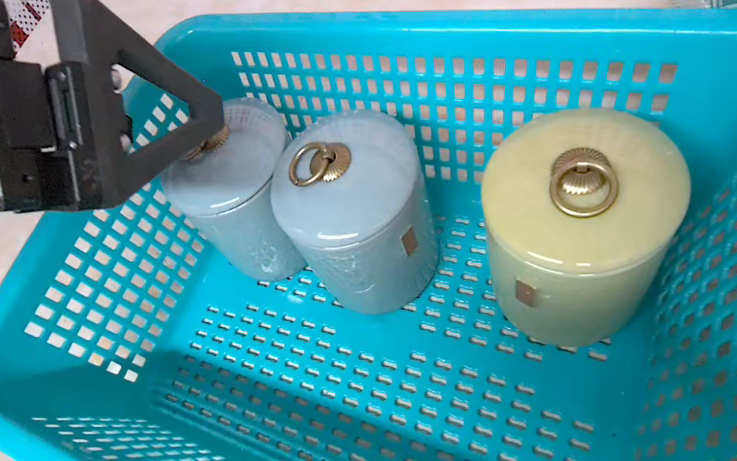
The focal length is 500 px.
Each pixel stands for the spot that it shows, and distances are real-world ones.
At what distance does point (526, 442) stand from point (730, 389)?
105 millimetres

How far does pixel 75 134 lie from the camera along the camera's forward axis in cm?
18.6

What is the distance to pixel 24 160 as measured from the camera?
17.9 cm

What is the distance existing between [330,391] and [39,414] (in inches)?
6.32

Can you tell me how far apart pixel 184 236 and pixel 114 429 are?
14.7 cm

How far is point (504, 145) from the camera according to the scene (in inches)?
9.92

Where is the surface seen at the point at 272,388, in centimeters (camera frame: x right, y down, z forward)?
(-6.2, 9.6, 30.8)

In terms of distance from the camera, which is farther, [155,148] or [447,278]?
[447,278]

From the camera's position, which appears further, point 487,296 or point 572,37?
point 487,296

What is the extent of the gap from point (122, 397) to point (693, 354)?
1.044 ft

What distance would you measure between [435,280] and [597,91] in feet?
0.43

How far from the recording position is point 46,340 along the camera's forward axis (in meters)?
0.28

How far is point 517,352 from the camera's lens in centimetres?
28.4

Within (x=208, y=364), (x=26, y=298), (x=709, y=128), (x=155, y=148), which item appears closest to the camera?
(x=155, y=148)

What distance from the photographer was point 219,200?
282 millimetres

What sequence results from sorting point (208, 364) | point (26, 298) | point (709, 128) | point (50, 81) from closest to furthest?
point (50, 81) < point (709, 128) < point (26, 298) < point (208, 364)

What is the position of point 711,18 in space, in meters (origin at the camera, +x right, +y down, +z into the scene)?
(0.139, -0.078, 0.228)

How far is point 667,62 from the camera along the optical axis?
0.24m

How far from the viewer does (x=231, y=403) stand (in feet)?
1.03

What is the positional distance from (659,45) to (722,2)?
36 mm

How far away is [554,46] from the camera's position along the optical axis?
0.841 ft

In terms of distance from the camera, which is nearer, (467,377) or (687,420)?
(687,420)

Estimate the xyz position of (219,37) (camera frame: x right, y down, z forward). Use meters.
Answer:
(-0.097, -0.113, 0.330)
